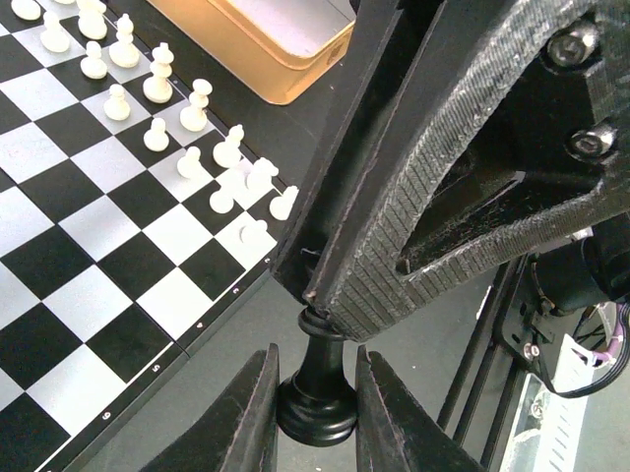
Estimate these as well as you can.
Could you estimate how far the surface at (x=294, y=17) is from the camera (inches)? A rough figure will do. It's roughly 16 in from the lens.
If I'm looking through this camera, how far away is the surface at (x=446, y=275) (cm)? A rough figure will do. Its depth is about 8 cm.
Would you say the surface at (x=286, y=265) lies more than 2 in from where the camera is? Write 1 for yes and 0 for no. 1
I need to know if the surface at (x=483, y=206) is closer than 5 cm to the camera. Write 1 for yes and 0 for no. 0
